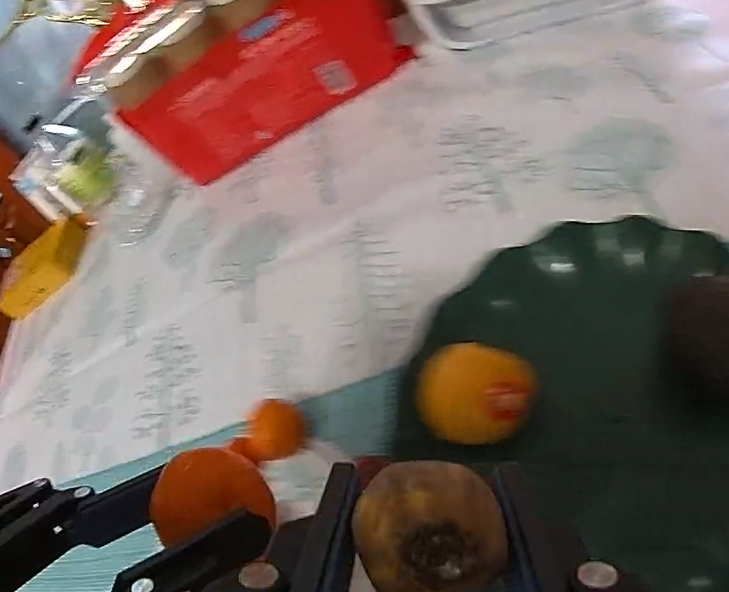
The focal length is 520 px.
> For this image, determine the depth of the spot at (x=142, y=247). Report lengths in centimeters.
60.4 cm
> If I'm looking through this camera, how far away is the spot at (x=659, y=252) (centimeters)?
26.5 cm
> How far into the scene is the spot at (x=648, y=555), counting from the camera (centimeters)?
19.8 cm
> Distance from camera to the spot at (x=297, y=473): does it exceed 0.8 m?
nope
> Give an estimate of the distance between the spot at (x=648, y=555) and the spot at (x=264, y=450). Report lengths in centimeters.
23.7 cm
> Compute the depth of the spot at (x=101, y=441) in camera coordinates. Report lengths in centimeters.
45.6 cm
